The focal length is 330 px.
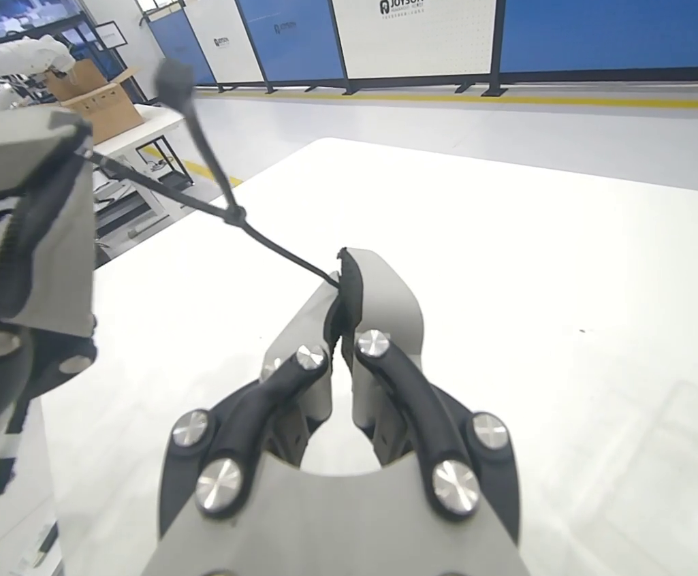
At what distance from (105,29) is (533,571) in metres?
5.67

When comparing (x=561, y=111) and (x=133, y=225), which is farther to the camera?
(x=133, y=225)

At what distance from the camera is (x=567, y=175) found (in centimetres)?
36.9

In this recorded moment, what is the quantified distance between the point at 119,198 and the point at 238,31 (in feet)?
7.72

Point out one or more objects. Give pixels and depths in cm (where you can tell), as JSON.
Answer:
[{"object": "cardboard box", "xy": [99, 99], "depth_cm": 122.1}, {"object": "thin black zip tie", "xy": [276, 248]}]

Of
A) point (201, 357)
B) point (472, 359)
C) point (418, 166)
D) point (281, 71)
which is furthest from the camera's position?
point (281, 71)

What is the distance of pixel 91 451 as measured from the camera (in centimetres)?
26.8

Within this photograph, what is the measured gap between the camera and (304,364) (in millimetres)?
84

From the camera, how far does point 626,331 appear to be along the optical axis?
0.23 metres

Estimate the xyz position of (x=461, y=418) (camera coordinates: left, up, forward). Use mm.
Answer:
(-27, -31, 74)

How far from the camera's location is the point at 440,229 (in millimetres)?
358

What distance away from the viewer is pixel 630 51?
1547 millimetres

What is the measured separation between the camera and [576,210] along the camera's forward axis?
32.5cm

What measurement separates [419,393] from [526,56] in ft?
8.27

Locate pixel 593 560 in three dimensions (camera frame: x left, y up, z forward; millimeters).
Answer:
(-127, -141, 162)

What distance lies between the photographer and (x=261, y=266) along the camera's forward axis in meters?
0.39

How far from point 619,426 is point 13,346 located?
0.29m

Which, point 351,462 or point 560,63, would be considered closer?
point 351,462
